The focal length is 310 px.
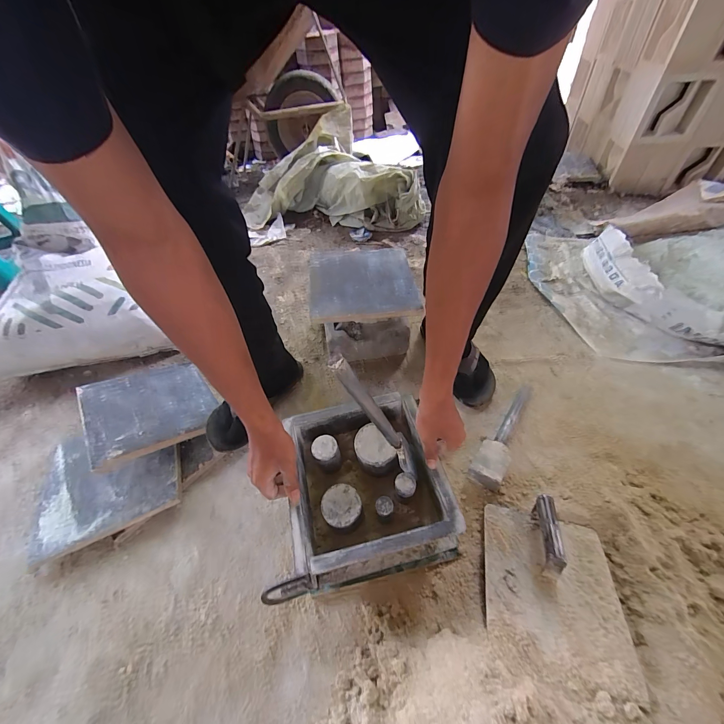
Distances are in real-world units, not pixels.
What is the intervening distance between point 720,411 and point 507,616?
2.049 feet

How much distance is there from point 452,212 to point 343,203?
102.0 centimetres

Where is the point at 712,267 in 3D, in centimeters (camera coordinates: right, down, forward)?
(92.0, -24.8, 82.0)

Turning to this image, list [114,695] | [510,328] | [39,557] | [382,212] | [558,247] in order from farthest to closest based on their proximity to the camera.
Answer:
[382,212]
[558,247]
[510,328]
[39,557]
[114,695]

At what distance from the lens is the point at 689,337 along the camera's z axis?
28.43 inches

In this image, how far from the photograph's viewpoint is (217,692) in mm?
428

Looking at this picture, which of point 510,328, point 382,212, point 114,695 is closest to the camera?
point 114,695

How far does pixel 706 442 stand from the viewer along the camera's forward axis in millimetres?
599

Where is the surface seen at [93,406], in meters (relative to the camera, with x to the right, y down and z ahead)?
(-0.561, 0.094, 0.652)

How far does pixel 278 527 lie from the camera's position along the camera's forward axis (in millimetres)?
563

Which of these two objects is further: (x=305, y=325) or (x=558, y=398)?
(x=305, y=325)

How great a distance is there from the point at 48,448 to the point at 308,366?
0.598 metres

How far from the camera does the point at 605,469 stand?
56.7 centimetres

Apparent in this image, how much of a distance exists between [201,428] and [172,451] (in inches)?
2.72

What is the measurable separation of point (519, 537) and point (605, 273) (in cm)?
71.8

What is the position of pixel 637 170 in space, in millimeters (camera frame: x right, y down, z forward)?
(1054, -733, 1195)

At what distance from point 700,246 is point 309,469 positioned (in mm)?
1185

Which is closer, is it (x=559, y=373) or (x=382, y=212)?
(x=559, y=373)

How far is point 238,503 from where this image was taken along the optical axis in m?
0.591

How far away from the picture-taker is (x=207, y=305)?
0.344 metres

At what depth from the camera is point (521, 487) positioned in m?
0.566

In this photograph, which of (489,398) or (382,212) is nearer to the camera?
(489,398)

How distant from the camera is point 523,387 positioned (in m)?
0.709
